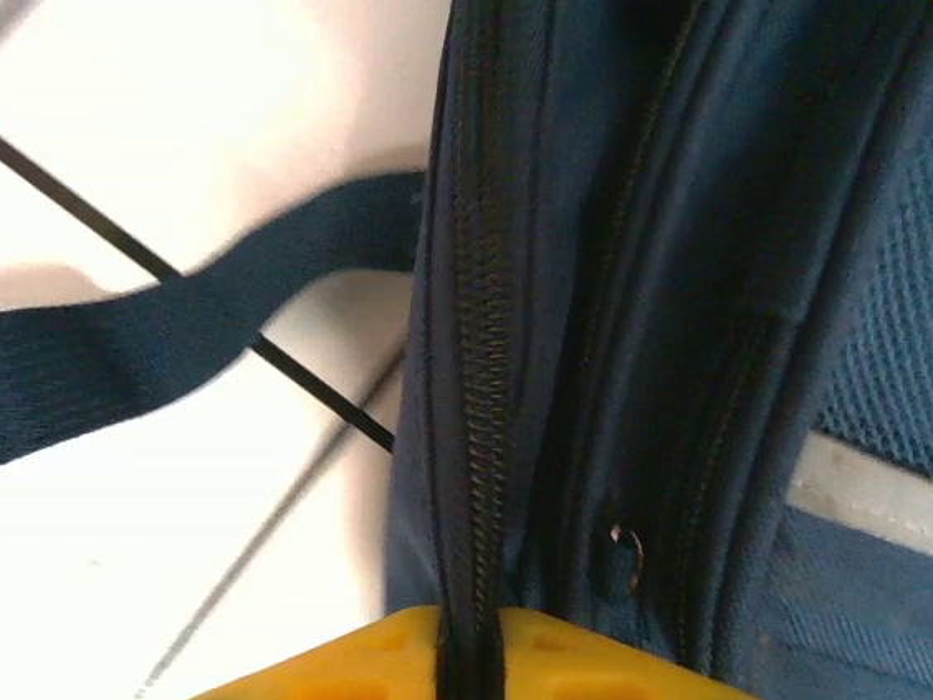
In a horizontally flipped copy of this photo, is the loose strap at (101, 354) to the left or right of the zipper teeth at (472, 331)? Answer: right
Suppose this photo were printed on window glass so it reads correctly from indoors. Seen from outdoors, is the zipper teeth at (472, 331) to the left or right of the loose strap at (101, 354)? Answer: left
